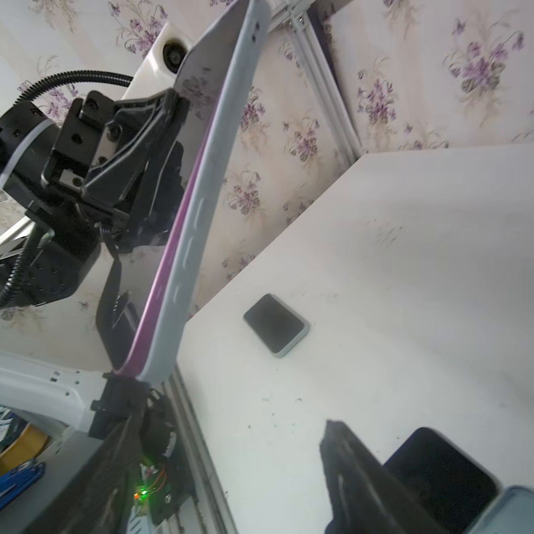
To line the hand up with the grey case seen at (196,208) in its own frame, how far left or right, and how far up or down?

left: 0.9cm and up: 5.6cm

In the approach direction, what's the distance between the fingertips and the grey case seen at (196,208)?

4.1cm

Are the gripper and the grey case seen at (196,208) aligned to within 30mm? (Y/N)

N

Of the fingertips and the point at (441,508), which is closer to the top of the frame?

the fingertips

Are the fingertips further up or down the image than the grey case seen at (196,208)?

down

